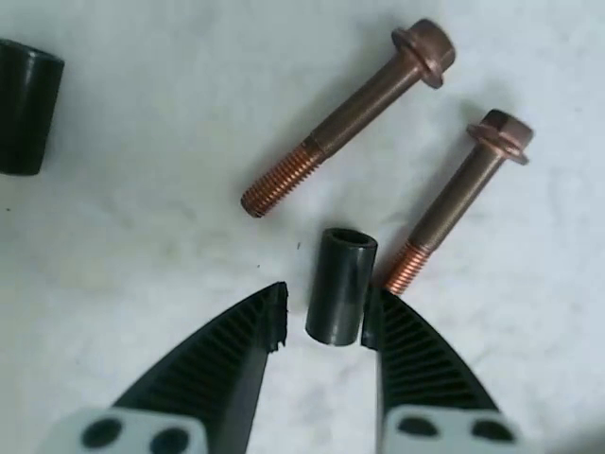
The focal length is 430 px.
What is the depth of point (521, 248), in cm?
15.4
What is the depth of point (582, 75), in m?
0.14
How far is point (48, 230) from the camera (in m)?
0.14
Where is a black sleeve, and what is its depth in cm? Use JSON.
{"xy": [340, 283], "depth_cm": 13.1}
